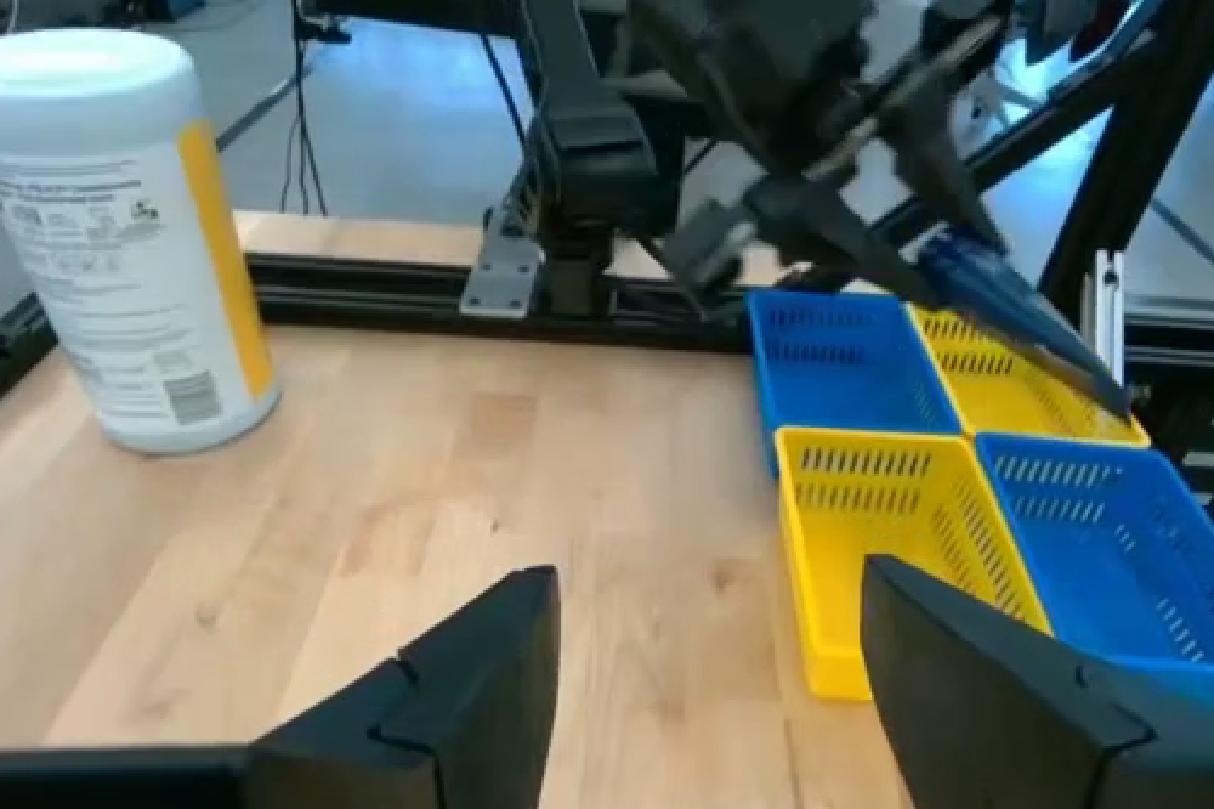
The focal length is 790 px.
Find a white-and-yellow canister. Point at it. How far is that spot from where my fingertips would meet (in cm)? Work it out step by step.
Where the fingertips would meet: at (705, 583), depth: about 11.0 cm
White-and-yellow canister: at (105, 232), depth: about 37.9 cm
Forward = object depth - fingertip depth = 37.9 - 11.0 = 26.9 cm
Right of the fingertips: about -26.7 cm
Down from the fingertips: about -12.3 cm
Total distance = sqrt(forward^2 + right^2 + down^2) = sqrt(26.9^2 + (-26.7)^2 + (-12.3)^2) = 39.8 cm
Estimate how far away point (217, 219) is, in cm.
42.0
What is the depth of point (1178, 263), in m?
2.603
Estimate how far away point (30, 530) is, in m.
0.420
